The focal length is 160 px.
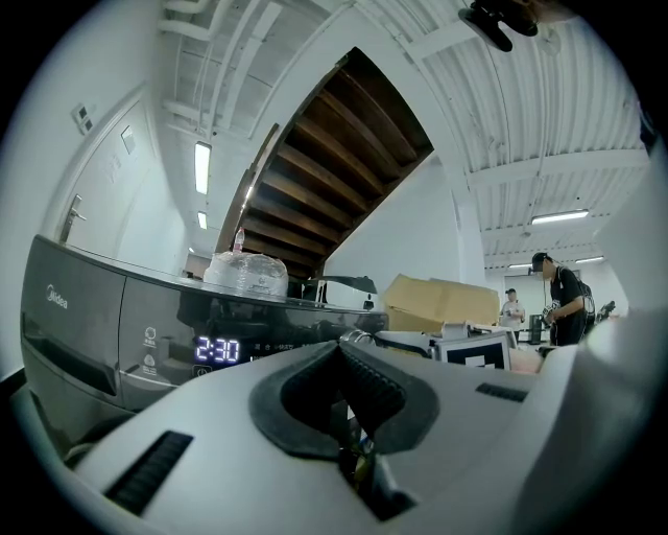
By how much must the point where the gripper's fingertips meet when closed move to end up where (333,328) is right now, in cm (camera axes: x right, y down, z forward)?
(-1.0, 2.9, 8.8)

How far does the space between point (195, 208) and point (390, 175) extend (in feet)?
13.649

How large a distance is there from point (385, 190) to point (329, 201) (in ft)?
2.166

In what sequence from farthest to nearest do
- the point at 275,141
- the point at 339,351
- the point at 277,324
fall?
the point at 275,141 > the point at 277,324 > the point at 339,351

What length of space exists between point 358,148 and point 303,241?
1.235 metres

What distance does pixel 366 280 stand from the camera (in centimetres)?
138.0

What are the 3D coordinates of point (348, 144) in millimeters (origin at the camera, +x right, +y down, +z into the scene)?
(121, -1117, 1247)

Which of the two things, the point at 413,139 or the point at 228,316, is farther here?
the point at 413,139

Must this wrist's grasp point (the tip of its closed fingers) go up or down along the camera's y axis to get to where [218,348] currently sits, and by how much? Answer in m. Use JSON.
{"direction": "down", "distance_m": 0.023}

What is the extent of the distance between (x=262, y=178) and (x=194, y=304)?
4.696ft

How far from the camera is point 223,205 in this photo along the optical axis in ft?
9.264

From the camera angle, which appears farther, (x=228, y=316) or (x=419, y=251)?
(x=419, y=251)

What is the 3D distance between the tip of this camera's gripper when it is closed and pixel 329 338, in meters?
0.092

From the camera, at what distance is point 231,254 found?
0.883 meters

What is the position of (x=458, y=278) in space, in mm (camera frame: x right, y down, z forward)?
(1010, 106, 1094)

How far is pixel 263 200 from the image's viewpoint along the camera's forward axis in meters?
1.435

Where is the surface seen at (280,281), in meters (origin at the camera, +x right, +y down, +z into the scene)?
(-0.380, 0.112, 1.059)

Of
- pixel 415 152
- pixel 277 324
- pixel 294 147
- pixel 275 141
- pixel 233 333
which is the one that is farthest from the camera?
pixel 415 152

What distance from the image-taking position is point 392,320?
74.6 centimetres

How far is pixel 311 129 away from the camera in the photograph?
103.1 centimetres

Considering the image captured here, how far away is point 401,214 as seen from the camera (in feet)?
5.203

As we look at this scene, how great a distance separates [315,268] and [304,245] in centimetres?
50.1

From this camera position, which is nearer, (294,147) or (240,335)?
(240,335)

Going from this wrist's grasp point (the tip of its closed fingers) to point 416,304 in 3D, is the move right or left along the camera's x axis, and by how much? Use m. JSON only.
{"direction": "right", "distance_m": 0.388}

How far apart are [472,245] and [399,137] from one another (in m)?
1.632

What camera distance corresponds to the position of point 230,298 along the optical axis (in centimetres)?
13.0

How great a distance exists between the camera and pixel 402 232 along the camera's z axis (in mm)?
1543
